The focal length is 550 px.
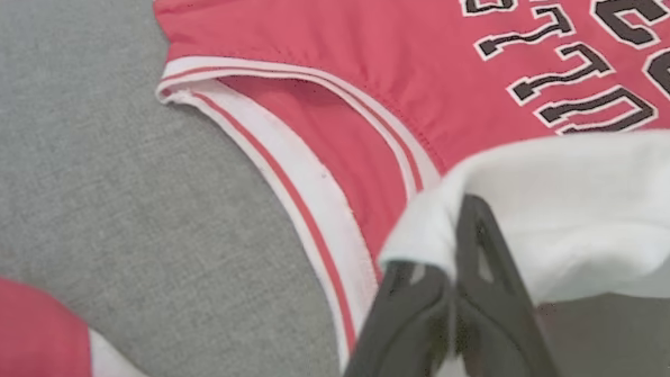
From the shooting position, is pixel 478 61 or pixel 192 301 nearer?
pixel 192 301

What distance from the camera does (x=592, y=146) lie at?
0.114 m

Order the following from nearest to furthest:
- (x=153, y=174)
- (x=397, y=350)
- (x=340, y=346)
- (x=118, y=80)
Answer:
(x=397, y=350) → (x=340, y=346) → (x=153, y=174) → (x=118, y=80)

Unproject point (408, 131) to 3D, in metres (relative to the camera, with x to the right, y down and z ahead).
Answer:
(0.032, -0.025, 0.234)

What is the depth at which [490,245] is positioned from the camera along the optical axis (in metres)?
0.088

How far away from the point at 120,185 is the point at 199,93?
0.162 ft

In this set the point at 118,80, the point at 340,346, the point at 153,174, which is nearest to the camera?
the point at 340,346

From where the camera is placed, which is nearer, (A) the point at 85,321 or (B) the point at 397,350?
(B) the point at 397,350

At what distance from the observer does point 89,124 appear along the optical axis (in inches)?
9.73

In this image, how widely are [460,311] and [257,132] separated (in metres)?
0.170

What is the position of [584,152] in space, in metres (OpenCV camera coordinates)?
(0.055, -0.008, 0.113)

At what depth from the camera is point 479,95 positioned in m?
0.245

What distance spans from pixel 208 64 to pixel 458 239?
0.619 feet

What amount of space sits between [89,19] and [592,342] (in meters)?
0.276

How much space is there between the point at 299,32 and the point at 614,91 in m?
0.154

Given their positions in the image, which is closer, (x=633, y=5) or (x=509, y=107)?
(x=509, y=107)

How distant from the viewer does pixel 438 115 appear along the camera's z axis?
24.0 cm

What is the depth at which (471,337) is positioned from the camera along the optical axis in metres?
0.076

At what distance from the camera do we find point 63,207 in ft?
0.738

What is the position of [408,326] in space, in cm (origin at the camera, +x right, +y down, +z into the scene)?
(1.0, 1.9, 7.4)

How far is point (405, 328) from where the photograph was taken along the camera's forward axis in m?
0.074

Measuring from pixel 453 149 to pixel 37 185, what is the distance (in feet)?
0.529

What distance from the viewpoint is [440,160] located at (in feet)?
0.738
